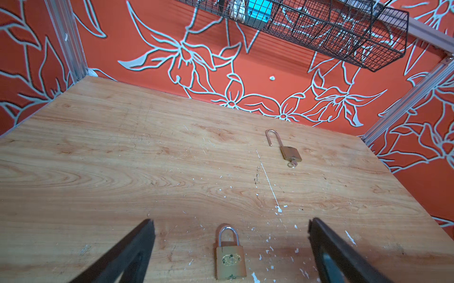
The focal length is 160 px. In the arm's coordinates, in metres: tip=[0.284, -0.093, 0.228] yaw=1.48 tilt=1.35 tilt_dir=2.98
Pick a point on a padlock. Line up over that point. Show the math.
Padlock: pixel (230, 259)
Going straight down, the gripper lands: below the picture
Gap right in the picture ≈ 0.062 m
Gap up in the picture ≈ 0.038 m
Picture right, in the arm's axes = (cos(yaw), sin(yaw)) = (cos(1.48), sin(1.48)) = (0.091, 0.996)
Picture up, in the arm's axes = (-sin(yaw), cos(yaw)) = (-0.996, 0.091)
Move = gap right × picture right + gap up × picture up = 0.062 × (0.091, 0.996) + 0.038 × (-0.996, 0.091) = (-0.032, 0.065) m
Target = tip + move = (0.284, -0.093) + (-0.032, 0.065) = (0.252, -0.028) m
Distance to move = √((-0.032)² + 0.065²) = 0.072 m
Lined up already (within 0.02 m)? 0.072 ≥ 0.02, so no
